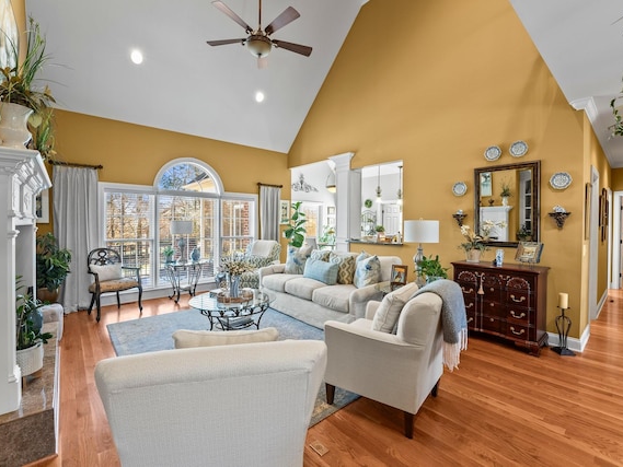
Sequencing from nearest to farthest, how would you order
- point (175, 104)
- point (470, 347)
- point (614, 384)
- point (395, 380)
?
point (395, 380) < point (614, 384) < point (470, 347) < point (175, 104)

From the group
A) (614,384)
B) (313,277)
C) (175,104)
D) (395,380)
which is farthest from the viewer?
(175,104)

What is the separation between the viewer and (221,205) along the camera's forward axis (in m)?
6.53

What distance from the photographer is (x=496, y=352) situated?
3.29 metres

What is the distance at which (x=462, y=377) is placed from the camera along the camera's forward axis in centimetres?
274

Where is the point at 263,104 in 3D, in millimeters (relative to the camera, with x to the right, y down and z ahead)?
(-976, -2642, 6289)

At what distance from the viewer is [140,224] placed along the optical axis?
5.67 meters

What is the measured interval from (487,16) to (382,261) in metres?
3.54

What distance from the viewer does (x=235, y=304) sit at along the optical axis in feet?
10.9

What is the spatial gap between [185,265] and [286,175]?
11.0 ft

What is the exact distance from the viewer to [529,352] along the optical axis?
3.25 metres

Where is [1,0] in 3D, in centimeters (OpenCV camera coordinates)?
(-222, -168, 227)

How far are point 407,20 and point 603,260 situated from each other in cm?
535

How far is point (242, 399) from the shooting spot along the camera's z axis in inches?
44.0

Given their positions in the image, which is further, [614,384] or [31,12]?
[31,12]

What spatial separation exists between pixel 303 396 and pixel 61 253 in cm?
472

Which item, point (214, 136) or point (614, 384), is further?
point (214, 136)

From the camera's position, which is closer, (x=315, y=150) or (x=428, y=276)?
(x=428, y=276)

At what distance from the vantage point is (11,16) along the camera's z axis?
267 cm

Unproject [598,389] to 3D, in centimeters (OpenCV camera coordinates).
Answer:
(246, 134, 254)

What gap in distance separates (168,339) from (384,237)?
3922 millimetres

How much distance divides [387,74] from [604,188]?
4.17 m

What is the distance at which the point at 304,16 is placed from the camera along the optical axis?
512cm
